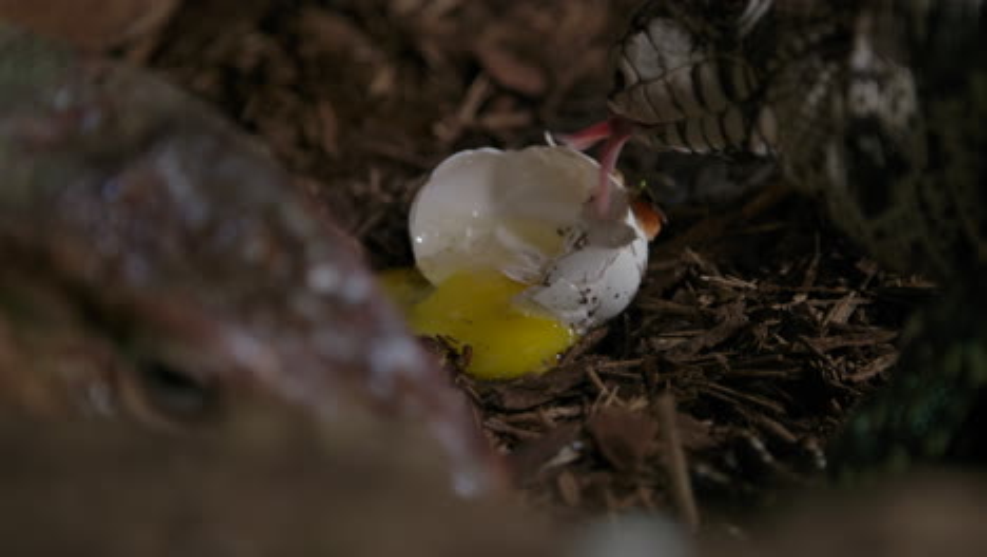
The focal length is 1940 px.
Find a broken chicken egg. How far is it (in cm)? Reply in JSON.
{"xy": [521, 256], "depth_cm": 44.4}
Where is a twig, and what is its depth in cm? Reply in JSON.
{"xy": [678, 463], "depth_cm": 36.7}
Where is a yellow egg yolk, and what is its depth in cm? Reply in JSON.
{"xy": [481, 321], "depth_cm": 43.5}
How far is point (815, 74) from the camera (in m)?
0.363
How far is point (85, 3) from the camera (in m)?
0.565
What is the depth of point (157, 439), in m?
0.289
